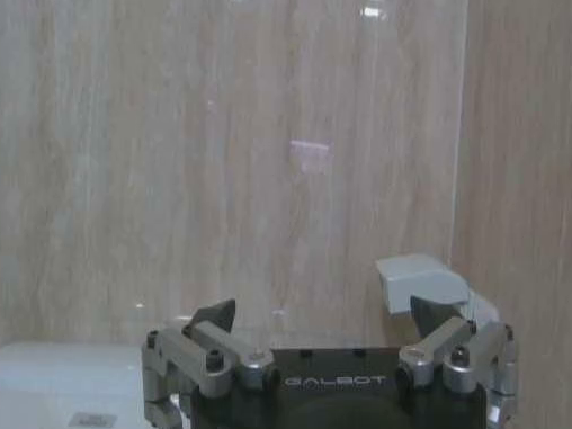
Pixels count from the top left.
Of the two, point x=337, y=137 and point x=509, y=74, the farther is point x=337, y=137.
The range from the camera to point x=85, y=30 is 23.0 in.
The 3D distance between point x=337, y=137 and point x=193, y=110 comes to 9.0 in.
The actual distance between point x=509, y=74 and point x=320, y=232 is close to 12.4 in.
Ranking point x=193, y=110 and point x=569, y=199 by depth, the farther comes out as point x=193, y=110.
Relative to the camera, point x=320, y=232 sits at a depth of 23.1 in.
